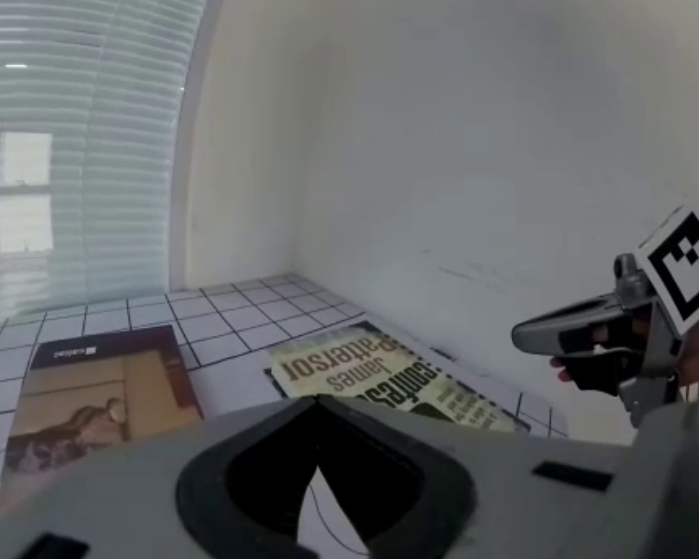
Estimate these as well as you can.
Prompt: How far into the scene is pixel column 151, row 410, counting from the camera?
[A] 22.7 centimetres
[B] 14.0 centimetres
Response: B

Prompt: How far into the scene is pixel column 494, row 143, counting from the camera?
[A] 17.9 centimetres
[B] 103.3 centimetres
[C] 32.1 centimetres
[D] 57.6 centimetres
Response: C

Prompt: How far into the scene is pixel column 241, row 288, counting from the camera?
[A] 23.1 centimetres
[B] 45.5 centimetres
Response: B

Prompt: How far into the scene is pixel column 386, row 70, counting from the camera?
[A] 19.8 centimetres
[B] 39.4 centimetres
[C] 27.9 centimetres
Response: B

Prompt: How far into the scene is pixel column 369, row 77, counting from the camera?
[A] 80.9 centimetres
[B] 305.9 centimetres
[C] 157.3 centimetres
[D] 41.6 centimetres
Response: D

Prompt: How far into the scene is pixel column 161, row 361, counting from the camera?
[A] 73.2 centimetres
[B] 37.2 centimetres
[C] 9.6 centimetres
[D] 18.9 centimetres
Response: D

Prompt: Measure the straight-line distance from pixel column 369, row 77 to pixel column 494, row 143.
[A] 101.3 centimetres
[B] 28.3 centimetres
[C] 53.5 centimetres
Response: B

